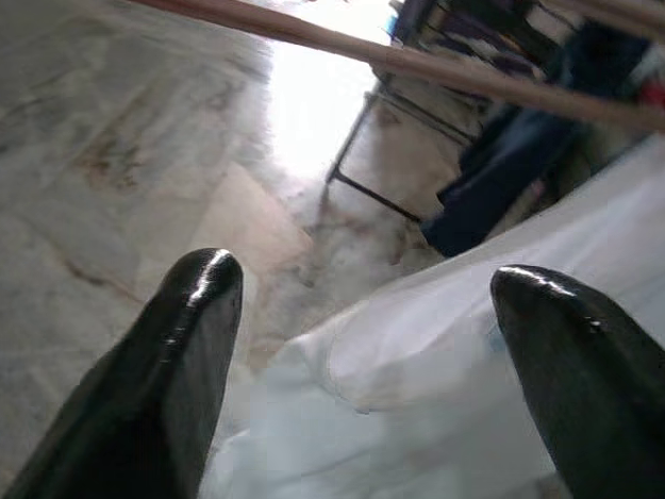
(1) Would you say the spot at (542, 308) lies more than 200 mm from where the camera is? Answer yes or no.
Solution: No.
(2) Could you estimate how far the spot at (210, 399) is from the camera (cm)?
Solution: 7.5 cm.
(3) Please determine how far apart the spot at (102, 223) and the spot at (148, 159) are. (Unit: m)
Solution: 0.239 m.
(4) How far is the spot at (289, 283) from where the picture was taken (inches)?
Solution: 39.6 in.
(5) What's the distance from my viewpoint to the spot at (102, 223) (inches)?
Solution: 35.8 in.
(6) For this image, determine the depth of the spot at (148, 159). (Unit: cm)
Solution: 107.6 cm.
